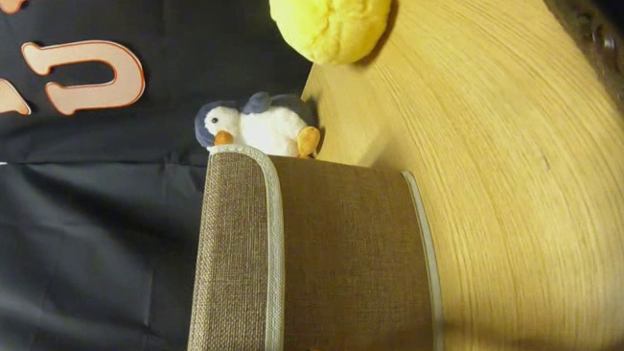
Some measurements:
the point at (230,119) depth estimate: 49.7 cm
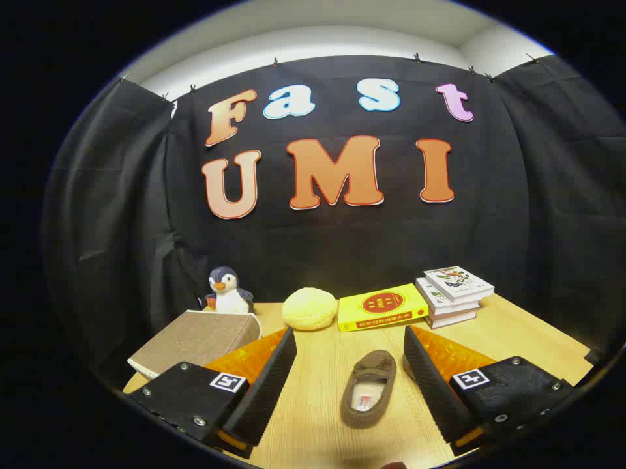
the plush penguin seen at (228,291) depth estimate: 64.9 cm
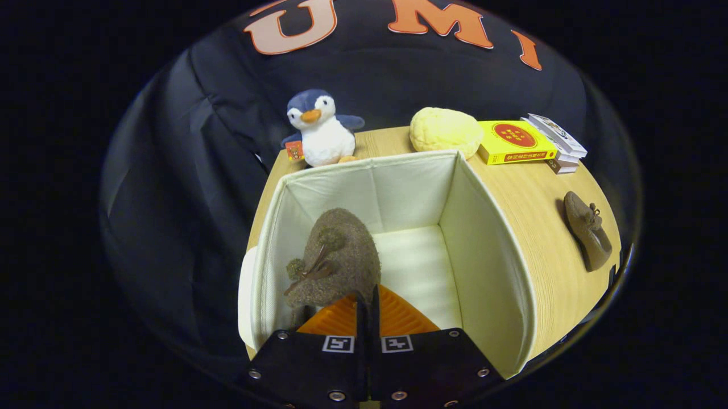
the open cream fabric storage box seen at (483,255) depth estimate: 14.5 cm
